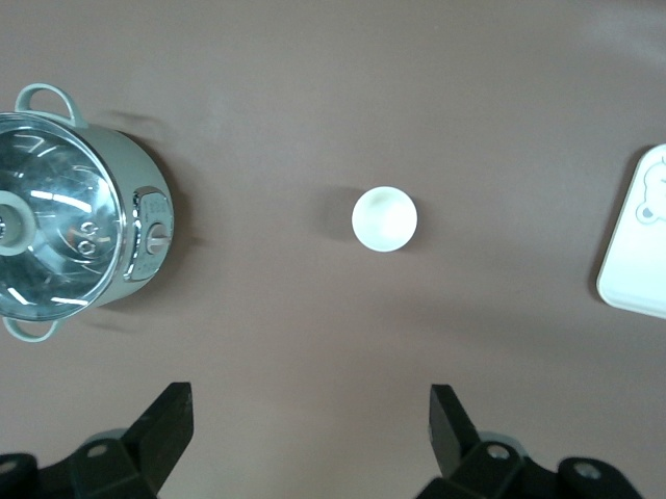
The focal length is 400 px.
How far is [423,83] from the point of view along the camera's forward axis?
0.534 m

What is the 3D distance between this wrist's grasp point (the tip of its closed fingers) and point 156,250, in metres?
0.414

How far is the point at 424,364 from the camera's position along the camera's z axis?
1.944 feet

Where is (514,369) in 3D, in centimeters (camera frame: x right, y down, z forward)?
(26.0, 16.8, 58.4)

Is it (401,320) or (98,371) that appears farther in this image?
(98,371)

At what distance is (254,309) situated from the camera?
0.598 meters

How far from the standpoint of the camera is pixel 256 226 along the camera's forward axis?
22.79 inches

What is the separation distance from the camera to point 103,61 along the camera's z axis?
559mm

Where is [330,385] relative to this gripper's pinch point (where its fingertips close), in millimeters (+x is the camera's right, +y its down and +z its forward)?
(1, 136, 443)

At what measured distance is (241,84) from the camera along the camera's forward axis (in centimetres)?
55.1

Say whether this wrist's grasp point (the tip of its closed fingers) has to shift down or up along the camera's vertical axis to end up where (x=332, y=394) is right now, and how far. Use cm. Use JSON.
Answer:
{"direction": "down", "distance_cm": 15.1}

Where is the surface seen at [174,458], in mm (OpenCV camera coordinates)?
(-54, 68, 133)

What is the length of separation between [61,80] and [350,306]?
0.521 m

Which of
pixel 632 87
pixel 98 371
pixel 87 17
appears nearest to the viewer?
pixel 632 87

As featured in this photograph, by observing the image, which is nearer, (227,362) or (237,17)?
(237,17)

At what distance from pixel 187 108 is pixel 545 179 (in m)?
0.501

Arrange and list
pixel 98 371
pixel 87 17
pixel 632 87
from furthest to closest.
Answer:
pixel 98 371, pixel 87 17, pixel 632 87

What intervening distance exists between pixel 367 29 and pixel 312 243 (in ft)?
0.970

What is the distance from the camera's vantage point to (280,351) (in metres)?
0.605

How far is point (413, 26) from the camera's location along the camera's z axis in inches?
20.65

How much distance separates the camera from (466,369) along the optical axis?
1.933ft

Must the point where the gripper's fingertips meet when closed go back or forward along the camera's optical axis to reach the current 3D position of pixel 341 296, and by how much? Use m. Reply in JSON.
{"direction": "forward", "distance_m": 0.422}

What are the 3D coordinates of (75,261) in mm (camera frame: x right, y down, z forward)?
(-347, 10, 532)

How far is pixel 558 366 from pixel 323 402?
13.73 inches

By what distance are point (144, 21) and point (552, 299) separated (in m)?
0.685

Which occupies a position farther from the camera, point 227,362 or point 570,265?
point 227,362

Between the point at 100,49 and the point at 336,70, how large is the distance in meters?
0.331
